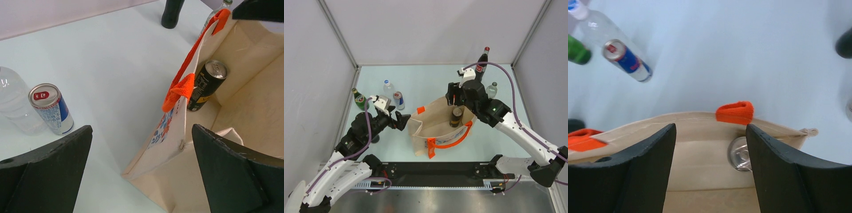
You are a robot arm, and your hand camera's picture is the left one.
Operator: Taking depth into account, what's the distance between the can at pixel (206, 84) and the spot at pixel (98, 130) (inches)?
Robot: about 10.9 inches
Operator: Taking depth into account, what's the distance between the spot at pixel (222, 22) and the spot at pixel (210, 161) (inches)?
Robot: about 10.8 inches
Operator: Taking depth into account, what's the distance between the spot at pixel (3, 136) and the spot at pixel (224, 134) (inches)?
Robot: about 17.7 inches
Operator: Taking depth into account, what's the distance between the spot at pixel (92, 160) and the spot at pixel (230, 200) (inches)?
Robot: about 13.7 inches
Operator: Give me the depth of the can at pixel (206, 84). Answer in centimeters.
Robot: about 39.2 centimeters
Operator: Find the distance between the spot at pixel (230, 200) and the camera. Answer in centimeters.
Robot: about 8.5 centimeters
